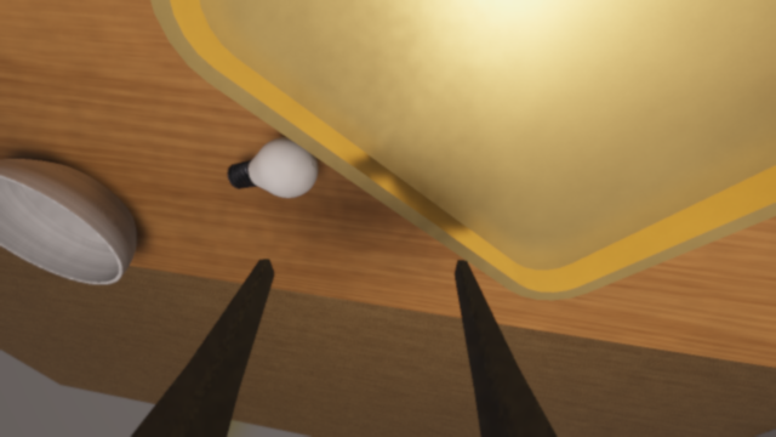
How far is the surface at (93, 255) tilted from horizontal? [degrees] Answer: 61
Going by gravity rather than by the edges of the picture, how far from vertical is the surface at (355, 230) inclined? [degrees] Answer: 90
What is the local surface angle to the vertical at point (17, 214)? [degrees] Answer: 28
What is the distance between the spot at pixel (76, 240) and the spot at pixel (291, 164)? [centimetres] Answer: 27.3
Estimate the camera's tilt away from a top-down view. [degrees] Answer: 42
